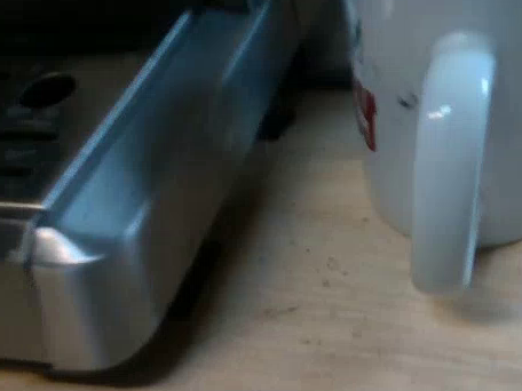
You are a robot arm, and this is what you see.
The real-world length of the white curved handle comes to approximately 6.9cm.
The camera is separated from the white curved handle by 16.8cm.
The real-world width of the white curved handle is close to 1.7cm.
